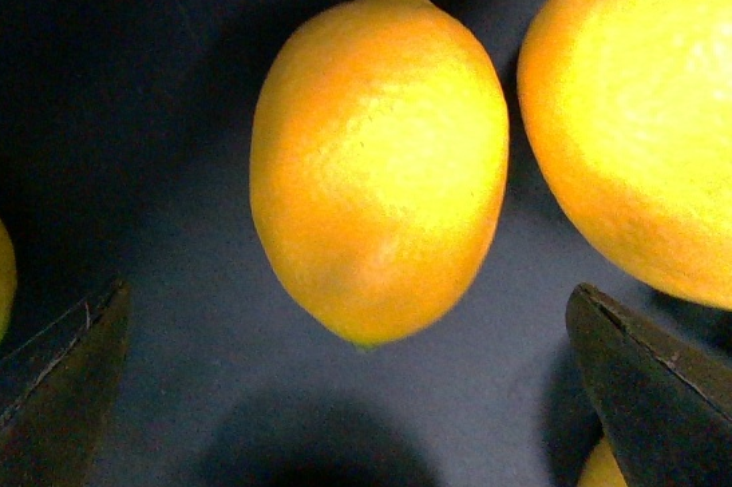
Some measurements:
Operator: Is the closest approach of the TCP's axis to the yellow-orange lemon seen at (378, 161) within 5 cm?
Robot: Yep
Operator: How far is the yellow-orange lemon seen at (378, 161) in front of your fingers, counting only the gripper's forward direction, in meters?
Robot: 0.016
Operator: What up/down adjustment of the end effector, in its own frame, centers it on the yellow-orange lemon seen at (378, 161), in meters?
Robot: up by 0.021
